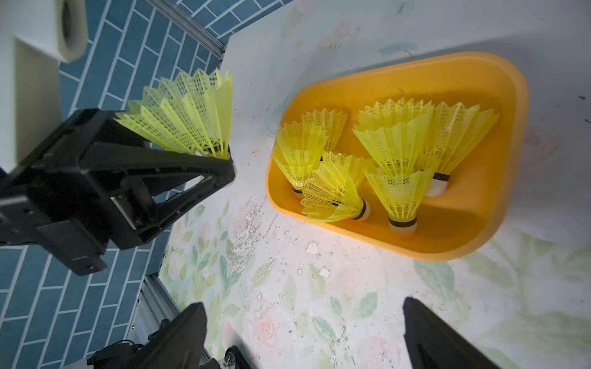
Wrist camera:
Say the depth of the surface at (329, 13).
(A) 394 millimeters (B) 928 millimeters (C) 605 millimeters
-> A
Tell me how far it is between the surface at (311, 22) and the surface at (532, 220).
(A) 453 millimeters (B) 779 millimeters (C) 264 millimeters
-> A
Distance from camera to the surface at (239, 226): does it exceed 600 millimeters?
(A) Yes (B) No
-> B
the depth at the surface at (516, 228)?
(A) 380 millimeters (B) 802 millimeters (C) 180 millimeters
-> C
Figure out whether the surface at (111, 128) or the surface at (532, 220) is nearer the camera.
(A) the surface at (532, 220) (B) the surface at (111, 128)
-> B
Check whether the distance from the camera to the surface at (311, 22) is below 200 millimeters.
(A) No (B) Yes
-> A
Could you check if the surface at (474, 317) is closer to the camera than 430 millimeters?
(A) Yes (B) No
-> A
